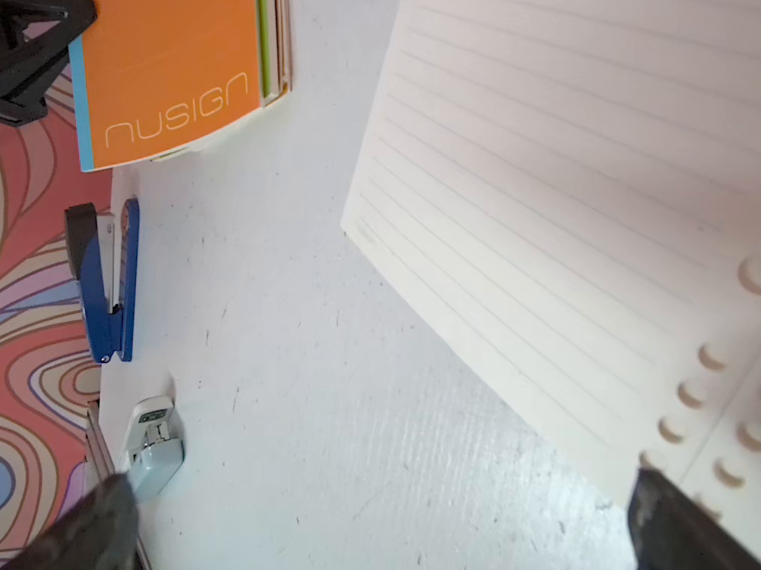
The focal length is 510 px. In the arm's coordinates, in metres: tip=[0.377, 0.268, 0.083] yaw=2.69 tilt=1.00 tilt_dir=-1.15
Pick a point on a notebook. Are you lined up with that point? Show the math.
Notebook: pixel (745, 186)
Going straight down, the gripper lands at: (586, 431)
Gap right in the picture ≈ 0.041 m
Gap up in the picture ≈ 0.058 m
Picture right, in the arm's axes = (cos(yaw), sin(yaw)) = (cos(2.69), sin(2.69)) = (-0.900, 0.436)
Picture up, in the arm's axes = (-sin(yaw), cos(yaw)) = (-0.436, -0.900)
Move = gap right × picture right + gap up × picture up = 0.041 × (-0.900, 0.436) + 0.058 × (-0.436, -0.900) = (-0.062, -0.034) m
New position = tip + move = (0.377, 0.268) + (-0.062, -0.034) = (0.315, 0.234) m
Distance to move = √((-0.062)² + (-0.034)²) = 0.071 m
Lined up (within 0.02 m)? 0.071 ≥ 0.02, so no
